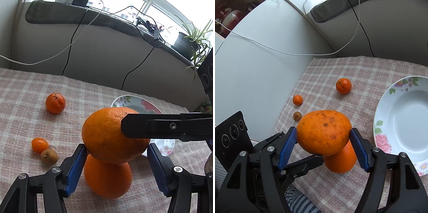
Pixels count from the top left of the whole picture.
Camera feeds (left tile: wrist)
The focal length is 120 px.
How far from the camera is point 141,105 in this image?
1.077 feet

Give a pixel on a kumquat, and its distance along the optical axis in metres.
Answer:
[39,144], 0.163 metres

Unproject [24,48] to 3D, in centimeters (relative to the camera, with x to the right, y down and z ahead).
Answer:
(-31.5, -22.3, 34.8)

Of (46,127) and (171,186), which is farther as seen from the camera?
(46,127)

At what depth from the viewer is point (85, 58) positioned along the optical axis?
0.415 m

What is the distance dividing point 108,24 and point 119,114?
1.216 ft

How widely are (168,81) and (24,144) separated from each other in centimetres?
61.7

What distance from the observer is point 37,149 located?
0.525 feet

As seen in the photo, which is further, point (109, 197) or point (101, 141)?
point (109, 197)

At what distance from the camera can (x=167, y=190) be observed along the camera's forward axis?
2.15 inches

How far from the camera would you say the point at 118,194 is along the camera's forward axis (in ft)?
0.413

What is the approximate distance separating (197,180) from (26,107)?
11.10 inches

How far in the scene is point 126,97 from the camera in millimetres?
311

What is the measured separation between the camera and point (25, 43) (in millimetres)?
338

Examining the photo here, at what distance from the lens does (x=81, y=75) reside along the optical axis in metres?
0.458

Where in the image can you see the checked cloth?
(9, 101)

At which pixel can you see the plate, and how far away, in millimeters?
(133, 101), 320 millimeters

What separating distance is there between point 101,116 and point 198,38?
0.716 meters

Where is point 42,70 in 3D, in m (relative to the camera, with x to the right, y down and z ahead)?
(-0.250, -0.141, 0.419)
